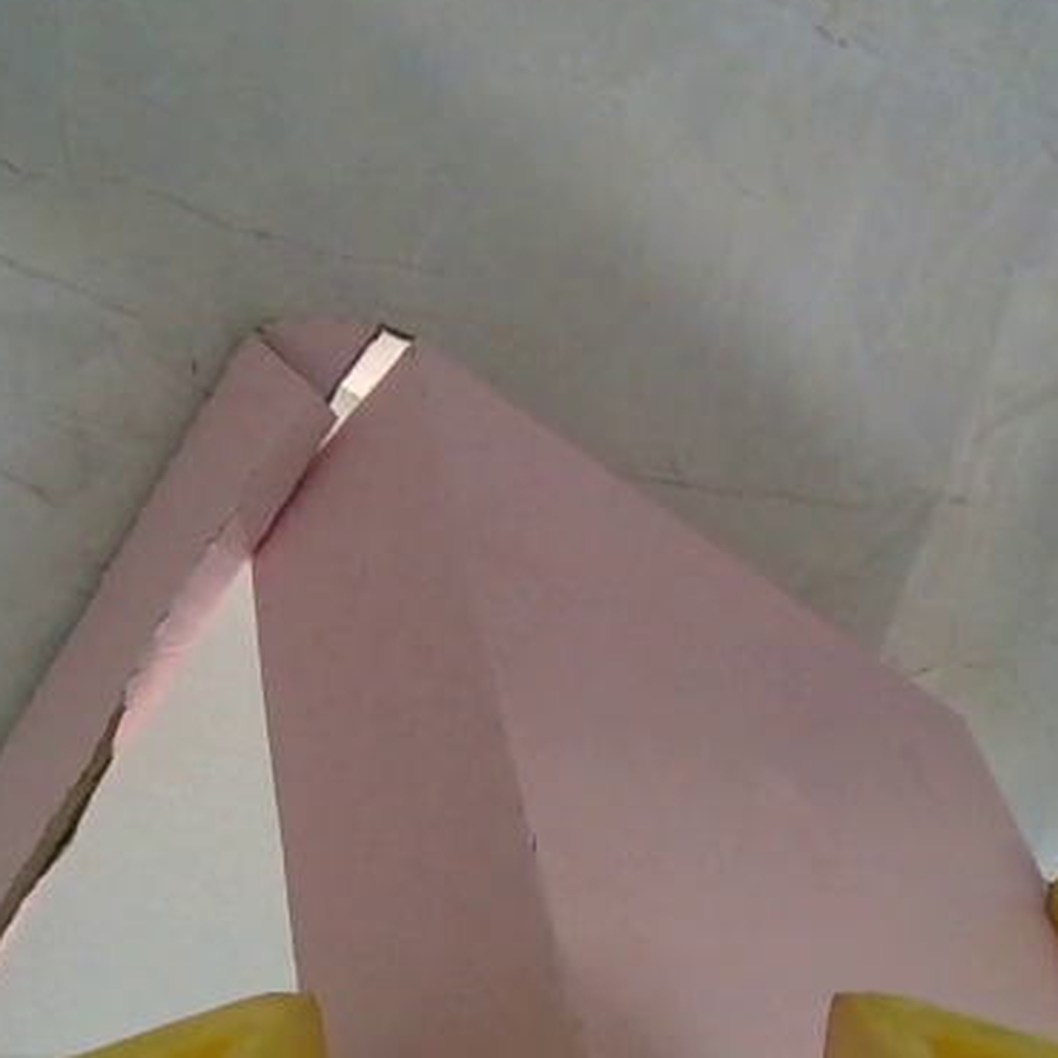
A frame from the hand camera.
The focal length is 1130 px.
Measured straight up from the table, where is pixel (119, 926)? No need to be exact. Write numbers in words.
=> Zero millimetres
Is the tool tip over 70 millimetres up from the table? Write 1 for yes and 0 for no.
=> 1
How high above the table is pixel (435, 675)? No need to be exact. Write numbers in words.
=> Sixty-two millimetres
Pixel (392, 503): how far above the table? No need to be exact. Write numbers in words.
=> Thirty-nine millimetres
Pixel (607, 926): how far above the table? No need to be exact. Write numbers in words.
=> Ninety-one millimetres
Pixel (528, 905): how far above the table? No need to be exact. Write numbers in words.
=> Eighty-nine millimetres
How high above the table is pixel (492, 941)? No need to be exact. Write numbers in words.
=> Eighty-eight millimetres
